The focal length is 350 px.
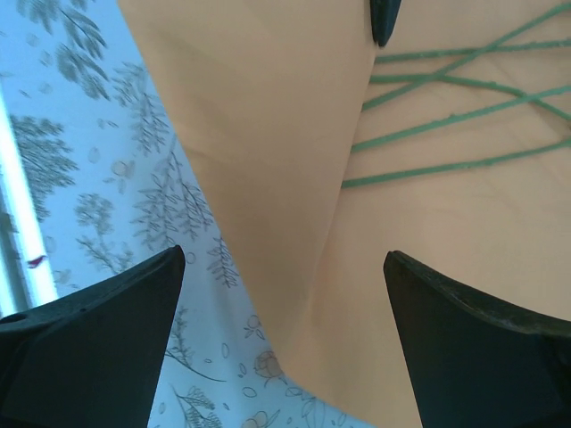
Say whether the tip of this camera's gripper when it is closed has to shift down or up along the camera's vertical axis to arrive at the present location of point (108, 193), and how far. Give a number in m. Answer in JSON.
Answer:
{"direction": "up", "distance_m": 0.030}

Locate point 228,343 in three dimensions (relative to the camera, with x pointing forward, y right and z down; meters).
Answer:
(0.209, -0.035, 0.078)

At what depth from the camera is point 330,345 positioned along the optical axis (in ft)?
0.769

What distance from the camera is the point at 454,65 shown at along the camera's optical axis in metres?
0.290

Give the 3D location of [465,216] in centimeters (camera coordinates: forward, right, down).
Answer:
(28.7, 14.6, 0.3)

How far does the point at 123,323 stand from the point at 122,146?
126 mm

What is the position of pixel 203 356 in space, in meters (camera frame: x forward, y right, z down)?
(0.203, -0.049, 0.084)

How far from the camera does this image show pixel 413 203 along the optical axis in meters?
0.267

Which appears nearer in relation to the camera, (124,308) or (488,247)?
(124,308)

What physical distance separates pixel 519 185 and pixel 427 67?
0.139 m

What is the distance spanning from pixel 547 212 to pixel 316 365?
267 millimetres

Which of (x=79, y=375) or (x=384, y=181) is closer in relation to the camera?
(x=79, y=375)

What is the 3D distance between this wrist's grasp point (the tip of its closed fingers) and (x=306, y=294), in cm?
8.6

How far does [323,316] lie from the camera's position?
23.3 cm

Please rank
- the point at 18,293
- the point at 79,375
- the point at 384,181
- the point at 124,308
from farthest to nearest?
the point at 384,181 → the point at 18,293 → the point at 124,308 → the point at 79,375

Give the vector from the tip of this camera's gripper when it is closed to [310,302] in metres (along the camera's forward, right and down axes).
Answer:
(0.081, 0.017, 0.040)

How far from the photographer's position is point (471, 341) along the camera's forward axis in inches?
3.16

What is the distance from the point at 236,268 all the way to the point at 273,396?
0.084m

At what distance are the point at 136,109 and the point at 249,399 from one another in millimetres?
183

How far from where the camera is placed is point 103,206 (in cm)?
18.7

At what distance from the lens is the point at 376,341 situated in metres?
0.249

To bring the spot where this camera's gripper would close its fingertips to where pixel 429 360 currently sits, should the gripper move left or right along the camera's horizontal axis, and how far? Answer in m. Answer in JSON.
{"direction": "right", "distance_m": 0.044}

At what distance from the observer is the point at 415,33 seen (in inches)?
10.84

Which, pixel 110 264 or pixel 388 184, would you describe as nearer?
pixel 110 264

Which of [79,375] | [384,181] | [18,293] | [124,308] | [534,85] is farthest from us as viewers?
[534,85]

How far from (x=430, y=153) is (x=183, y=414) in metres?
0.248

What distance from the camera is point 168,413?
194 mm
